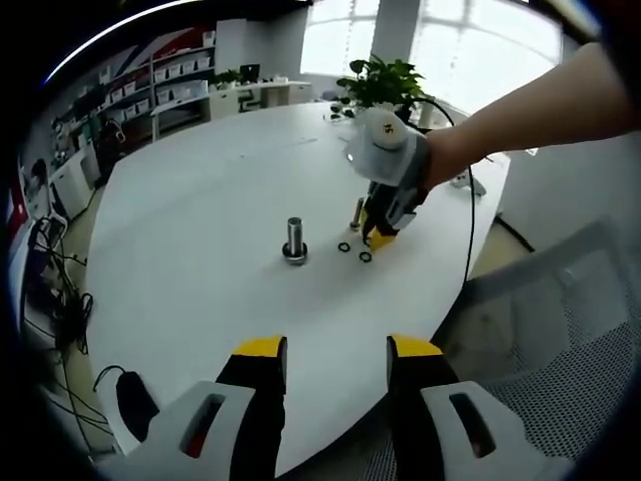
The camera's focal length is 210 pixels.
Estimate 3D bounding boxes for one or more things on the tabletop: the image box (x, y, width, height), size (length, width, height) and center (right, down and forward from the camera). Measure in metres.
1. large metal bolt: [282, 217, 26, 49]; [0.031, 0.023, 0.067]; [-0.033, 0.006, 0.278] m

